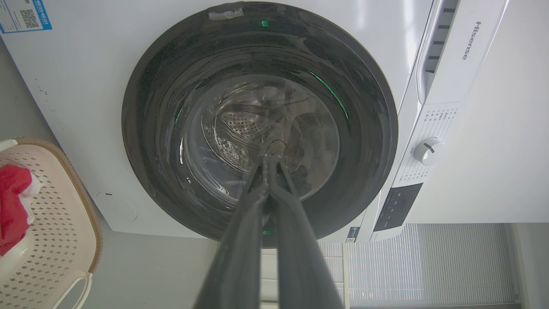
Q: Seen from the camera, which is farther off, the spot at x=456, y=104 or the spot at x=171, y=62? Use a full sentence.
A: Checking the spot at x=456, y=104 against the spot at x=171, y=62, the farther from the camera turns out to be the spot at x=456, y=104.
Q: Seen from the camera, which is farther off, the spot at x=119, y=229 or the spot at x=60, y=98? Use a full sentence.
A: Checking the spot at x=119, y=229 against the spot at x=60, y=98, the farther from the camera turns out to be the spot at x=119, y=229.
Q: Seen from the camera, which is farther off, the spot at x=339, y=54 or the spot at x=58, y=109? Use a full sentence.
A: Checking the spot at x=339, y=54 against the spot at x=58, y=109, the farther from the camera turns out to be the spot at x=58, y=109.
Q: Between the spot at x=119, y=229 and the spot at x=339, y=54, what's the distance? Use a full sentence.
A: The real-world distance between the spot at x=119, y=229 and the spot at x=339, y=54 is approximately 71.9 cm.
Q: From where this photo was taken, how far away is the spot at x=307, y=204? Use a full sentence.
A: Relative to the camera, the spot at x=307, y=204 sits at a depth of 47.2 cm.
